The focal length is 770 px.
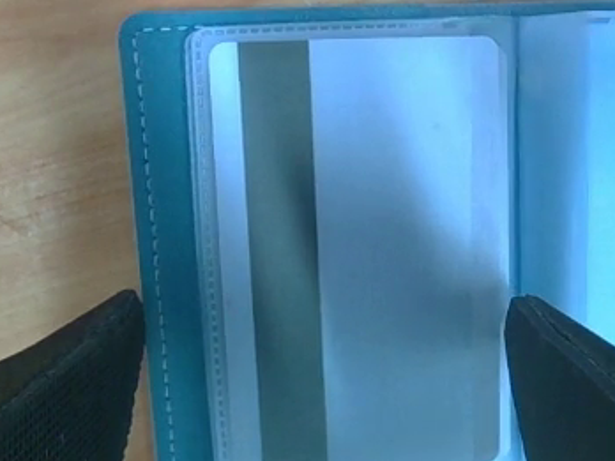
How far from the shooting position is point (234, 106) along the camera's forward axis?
0.138 m

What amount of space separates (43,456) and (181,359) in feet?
0.192

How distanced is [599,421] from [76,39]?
0.369 ft

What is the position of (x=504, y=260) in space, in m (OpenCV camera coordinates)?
(0.039, 0.006, 0.149)

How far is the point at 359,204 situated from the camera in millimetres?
143

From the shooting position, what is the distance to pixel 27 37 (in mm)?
145

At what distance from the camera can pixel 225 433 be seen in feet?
0.487

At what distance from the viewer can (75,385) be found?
0.104 metres

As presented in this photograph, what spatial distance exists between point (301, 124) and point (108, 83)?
0.039m

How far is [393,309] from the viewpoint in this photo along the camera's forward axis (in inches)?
5.79

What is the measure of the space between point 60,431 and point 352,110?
0.075m

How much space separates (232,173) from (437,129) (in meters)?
0.039

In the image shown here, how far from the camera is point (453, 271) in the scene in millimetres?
147

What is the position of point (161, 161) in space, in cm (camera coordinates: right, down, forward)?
(-2.7, -1.3, 14.3)

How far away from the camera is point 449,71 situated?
14.1 cm

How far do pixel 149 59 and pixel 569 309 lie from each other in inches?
3.72

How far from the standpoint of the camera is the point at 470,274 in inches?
5.82

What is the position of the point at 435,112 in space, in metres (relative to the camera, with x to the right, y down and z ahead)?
(0.024, -0.022, 0.142)
